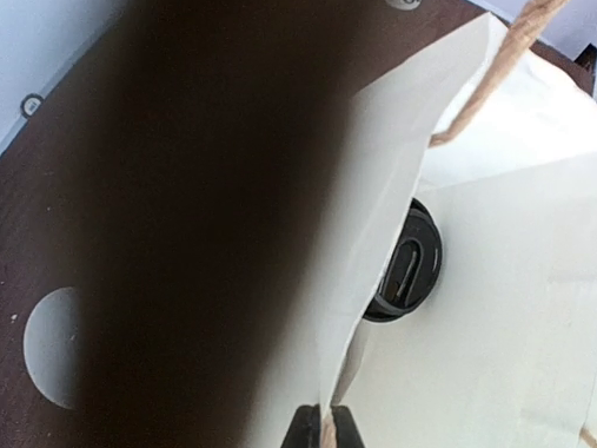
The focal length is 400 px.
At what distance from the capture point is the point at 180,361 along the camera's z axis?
37.5cm

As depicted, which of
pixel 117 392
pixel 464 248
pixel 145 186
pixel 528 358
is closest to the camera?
pixel 528 358

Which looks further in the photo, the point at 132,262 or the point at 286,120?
the point at 286,120

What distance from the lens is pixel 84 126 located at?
17.98 inches

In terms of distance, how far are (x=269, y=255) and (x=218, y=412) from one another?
16.9cm

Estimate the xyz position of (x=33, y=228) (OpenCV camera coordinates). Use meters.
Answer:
(-0.328, 0.006, 0.417)

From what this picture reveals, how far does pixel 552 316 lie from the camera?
7.28 inches

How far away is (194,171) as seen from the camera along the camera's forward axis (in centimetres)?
43.5

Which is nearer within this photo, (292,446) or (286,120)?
(292,446)

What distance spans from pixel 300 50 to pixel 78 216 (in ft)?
1.15

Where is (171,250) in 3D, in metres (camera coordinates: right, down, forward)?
(-0.135, 0.028, 0.408)

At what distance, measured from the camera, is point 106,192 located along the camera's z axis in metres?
0.43

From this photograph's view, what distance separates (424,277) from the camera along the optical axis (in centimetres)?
24.4

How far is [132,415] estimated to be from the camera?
35.7cm

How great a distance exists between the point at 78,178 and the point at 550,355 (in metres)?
0.50

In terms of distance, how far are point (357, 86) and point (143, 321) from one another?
37.1 cm

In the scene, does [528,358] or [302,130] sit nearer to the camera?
[528,358]

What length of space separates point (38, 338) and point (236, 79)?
1.234ft

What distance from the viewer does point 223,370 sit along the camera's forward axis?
14.64 inches

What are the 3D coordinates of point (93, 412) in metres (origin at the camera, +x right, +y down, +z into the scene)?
(-0.222, 0.201, 0.357)

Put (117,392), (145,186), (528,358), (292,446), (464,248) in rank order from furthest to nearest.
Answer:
(145,186) → (117,392) → (464,248) → (528,358) → (292,446)

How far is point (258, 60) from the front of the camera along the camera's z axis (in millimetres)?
484

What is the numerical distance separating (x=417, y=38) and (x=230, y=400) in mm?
513
